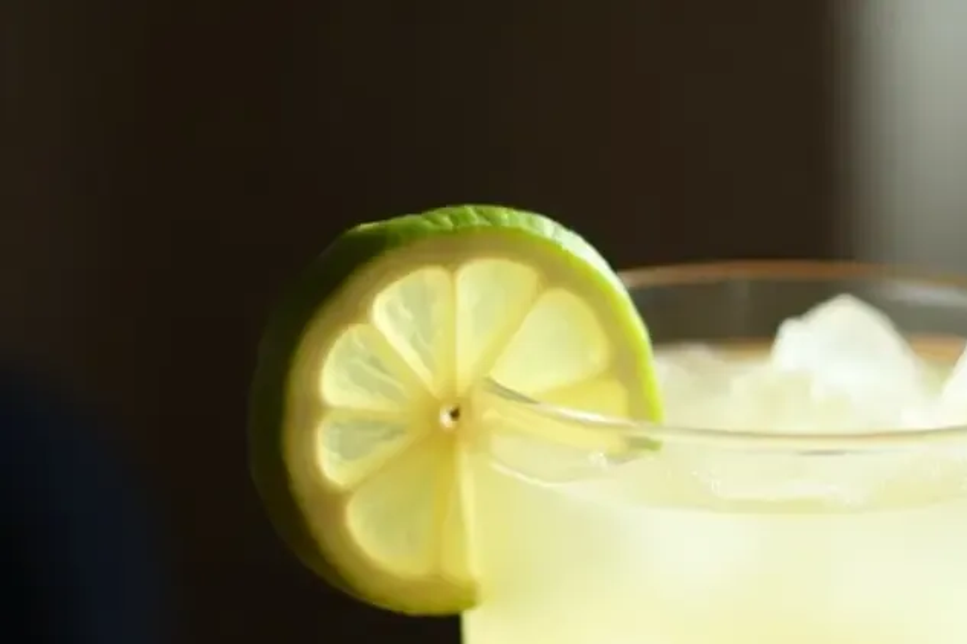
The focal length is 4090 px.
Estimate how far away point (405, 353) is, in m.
0.48
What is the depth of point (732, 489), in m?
0.47
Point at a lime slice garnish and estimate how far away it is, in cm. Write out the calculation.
Location: (426, 388)
Endpoints: (287, 540), (570, 232)
Size in the image = √((570 - 287)² + (540 - 232)²) = 418 px
Actual size ≈ 4.9 cm
Depth = focal length · actual size / size in the image = 4090 · 4.9 / 418 = 47.9 cm
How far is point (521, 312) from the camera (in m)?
0.48
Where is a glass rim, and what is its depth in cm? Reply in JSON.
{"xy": [860, 440], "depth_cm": 45.7}
